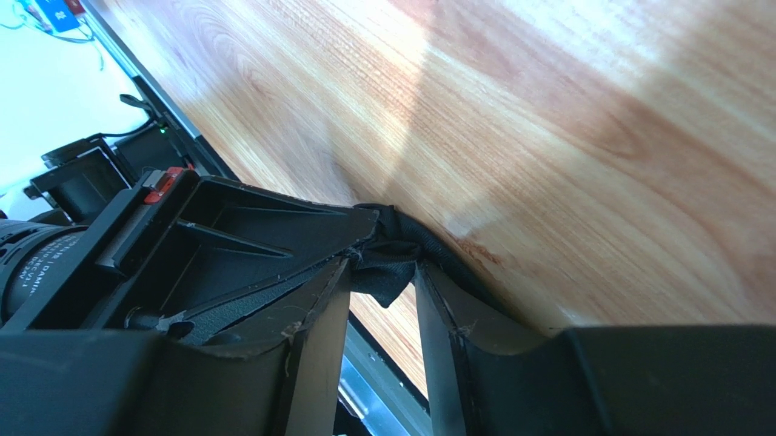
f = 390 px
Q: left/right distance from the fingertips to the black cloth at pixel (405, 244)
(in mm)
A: Right: 9 mm.
